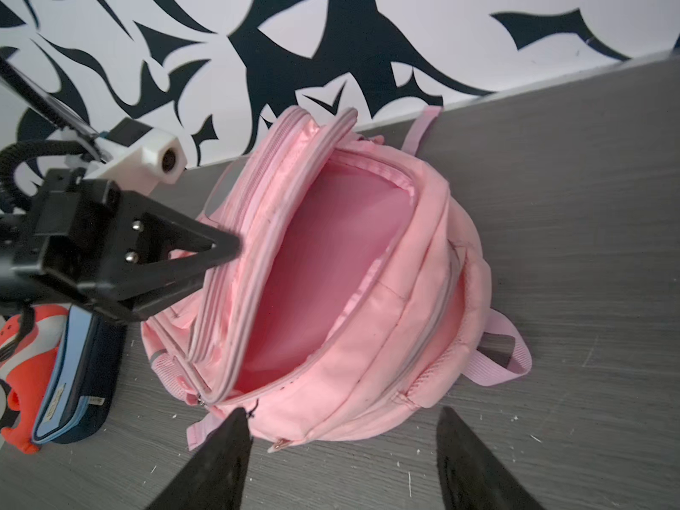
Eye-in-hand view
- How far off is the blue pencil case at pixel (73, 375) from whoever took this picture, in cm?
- I'd say 44.2cm.
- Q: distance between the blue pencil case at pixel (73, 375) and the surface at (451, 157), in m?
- Around 0.631m, point to point.
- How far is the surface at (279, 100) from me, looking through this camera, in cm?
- It's about 50.9cm away.
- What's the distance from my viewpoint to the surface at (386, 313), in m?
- It's about 0.191m away.
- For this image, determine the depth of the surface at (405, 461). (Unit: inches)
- It's 10.0in away.
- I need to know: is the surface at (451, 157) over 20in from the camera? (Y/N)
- N.
